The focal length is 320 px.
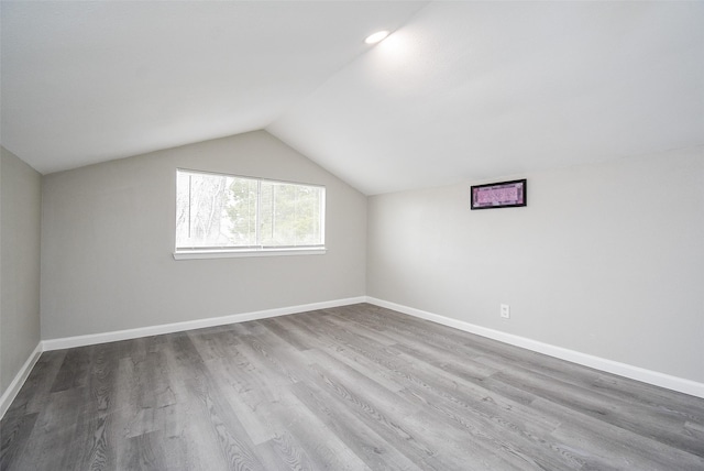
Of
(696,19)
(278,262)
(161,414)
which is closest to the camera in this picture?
(696,19)

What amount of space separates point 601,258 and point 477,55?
2030 millimetres

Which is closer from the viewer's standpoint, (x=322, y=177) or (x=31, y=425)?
(x=31, y=425)

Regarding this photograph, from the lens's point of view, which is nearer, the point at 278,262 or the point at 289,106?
the point at 289,106

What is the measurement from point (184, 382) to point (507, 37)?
329 centimetres

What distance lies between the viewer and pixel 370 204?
5.27 m

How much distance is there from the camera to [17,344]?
2.35m

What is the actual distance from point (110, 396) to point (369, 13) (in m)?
3.02

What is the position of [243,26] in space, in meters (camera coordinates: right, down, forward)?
(-0.53, -1.02, 1.55)

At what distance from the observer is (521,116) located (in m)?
2.58

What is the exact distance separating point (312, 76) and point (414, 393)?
2.57 metres

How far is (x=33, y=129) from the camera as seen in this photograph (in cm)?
191

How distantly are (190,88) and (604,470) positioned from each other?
3170mm

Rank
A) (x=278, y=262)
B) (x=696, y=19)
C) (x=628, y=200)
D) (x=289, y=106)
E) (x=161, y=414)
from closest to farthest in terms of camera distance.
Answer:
(x=696, y=19)
(x=161, y=414)
(x=628, y=200)
(x=289, y=106)
(x=278, y=262)

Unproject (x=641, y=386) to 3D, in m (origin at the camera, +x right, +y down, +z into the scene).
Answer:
(2.22, 1.16, 2.44)

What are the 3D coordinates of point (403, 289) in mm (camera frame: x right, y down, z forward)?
(748, 796, 4648)

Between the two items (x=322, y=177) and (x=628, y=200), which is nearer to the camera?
(x=628, y=200)

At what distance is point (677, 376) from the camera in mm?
2375

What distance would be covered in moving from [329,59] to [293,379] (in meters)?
2.45

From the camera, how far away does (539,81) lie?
2.22 m

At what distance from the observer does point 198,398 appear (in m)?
2.21

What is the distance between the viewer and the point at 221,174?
397cm

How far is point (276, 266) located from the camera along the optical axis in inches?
173
